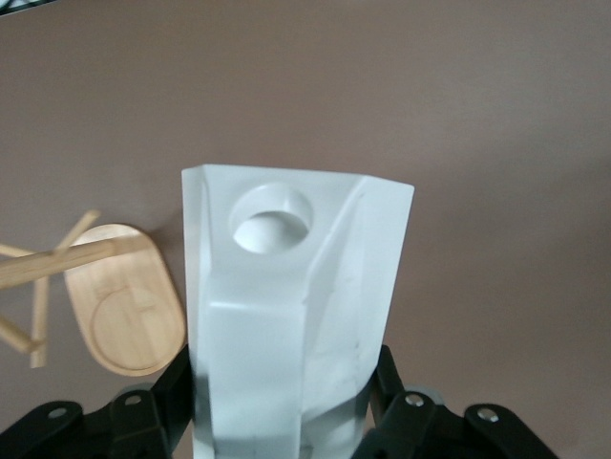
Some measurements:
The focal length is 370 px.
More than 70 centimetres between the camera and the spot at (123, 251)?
no
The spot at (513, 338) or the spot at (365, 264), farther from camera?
the spot at (513, 338)
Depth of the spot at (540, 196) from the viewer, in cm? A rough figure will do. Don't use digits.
fifty-five centimetres
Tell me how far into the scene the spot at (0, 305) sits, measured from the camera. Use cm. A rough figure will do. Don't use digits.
fifty-one centimetres
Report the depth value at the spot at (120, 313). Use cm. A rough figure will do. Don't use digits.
fifty-one centimetres
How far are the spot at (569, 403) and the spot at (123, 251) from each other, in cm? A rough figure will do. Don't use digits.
seventy-one centimetres
